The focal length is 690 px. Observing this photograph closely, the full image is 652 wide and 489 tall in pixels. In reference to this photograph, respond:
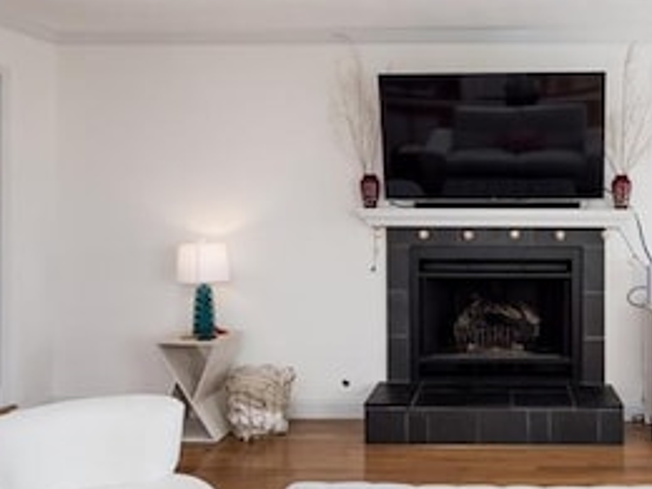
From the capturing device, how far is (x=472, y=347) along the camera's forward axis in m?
4.51

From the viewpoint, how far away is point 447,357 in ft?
14.5

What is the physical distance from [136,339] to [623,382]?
3.09 meters

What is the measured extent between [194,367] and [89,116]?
1.74 metres

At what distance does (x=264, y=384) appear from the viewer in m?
4.31

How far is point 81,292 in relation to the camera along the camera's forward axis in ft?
16.1

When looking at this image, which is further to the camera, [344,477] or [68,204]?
[68,204]

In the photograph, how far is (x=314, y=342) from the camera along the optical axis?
452 centimetres

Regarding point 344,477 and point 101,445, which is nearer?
point 101,445

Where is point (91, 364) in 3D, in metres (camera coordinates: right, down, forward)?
(-1.41, 0.75, 4.91)

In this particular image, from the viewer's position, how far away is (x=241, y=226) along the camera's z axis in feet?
15.2

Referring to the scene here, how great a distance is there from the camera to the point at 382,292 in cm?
441

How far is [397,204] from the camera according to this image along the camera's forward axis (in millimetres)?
4304

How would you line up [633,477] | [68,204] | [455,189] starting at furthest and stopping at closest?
1. [68,204]
2. [455,189]
3. [633,477]

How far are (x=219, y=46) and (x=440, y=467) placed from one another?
9.47ft

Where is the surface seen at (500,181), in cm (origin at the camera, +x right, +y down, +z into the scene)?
(106, -38, 406)

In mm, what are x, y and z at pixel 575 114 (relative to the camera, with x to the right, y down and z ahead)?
(1459, -766, 3825)

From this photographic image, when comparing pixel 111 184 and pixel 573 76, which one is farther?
pixel 111 184

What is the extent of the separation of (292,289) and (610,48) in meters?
2.51

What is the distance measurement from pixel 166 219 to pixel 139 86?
33.7 inches

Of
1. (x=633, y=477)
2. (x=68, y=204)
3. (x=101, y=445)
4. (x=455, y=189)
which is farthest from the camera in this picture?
(x=68, y=204)

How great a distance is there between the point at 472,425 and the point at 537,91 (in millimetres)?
1952

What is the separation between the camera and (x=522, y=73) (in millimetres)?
3894
